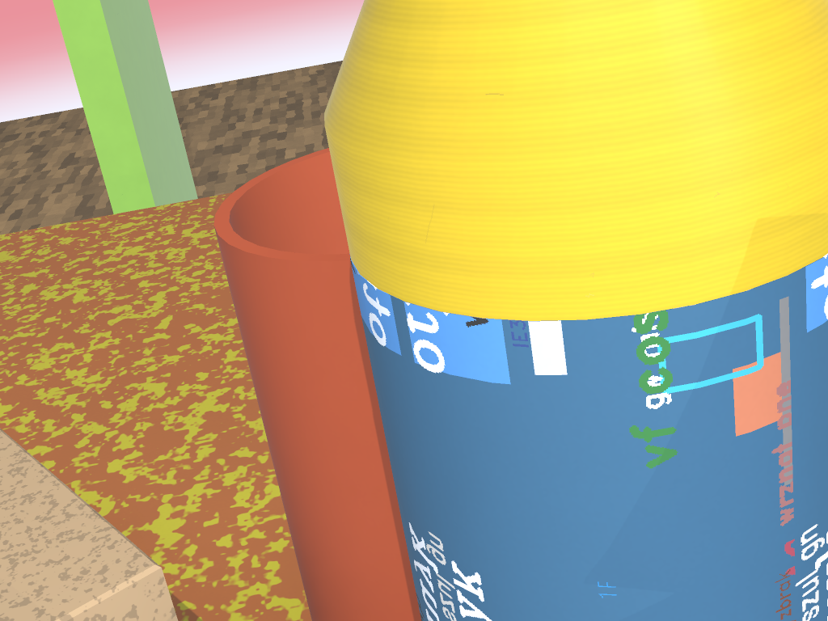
Depth of the point at (662, 341) from the viewer, in metres?
=> about 0.127 m
How much distance lies between the point at (321, 82) and the point at (60, 509), point to point, in metres?
=> about 4.098 m
Which sits further from the lens, the point at (321, 82) or the point at (814, 206)?
=> the point at (321, 82)
What's the depth to the point at (5, 521), in metres?
=> about 0.244 m
distance from camera to the point at (60, 509), in metres?
=> about 0.245 m
Report the depth value at the point at (804, 440). Report lengths in metres.
=> about 0.139 m
The point at (791, 88) closer than 0.2 m to the lens? Answer yes or no.
=> yes
